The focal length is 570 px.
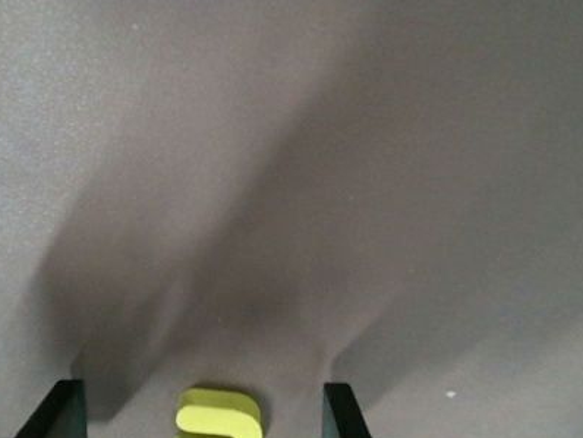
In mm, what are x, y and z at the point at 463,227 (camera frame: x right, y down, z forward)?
(43, 2, 147)

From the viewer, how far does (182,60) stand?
12.5 cm

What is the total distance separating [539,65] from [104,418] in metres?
0.145

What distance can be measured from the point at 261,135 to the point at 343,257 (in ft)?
0.125

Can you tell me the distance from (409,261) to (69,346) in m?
0.092

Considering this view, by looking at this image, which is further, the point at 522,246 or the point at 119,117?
the point at 522,246

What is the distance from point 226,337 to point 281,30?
8.0cm

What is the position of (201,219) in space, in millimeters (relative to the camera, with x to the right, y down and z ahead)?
(-22, 0, 139)

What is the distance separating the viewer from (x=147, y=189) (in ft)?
0.443

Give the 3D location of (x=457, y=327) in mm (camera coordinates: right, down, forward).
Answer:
(44, 29, 158)

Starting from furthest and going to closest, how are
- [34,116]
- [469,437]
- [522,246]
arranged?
[469,437], [522,246], [34,116]

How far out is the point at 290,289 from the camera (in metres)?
0.148

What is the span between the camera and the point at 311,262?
0.146m

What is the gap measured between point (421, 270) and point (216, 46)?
0.077m

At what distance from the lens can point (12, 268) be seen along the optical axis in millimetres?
138

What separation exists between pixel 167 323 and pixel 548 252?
101 millimetres

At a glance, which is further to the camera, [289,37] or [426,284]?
[426,284]

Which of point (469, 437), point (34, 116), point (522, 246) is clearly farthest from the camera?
point (469, 437)

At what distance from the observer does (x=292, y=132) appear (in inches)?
5.27

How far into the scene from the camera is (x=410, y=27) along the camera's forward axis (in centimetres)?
12.8

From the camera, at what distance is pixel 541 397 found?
0.169m

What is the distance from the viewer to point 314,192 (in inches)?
5.50

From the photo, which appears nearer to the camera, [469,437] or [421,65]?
[421,65]
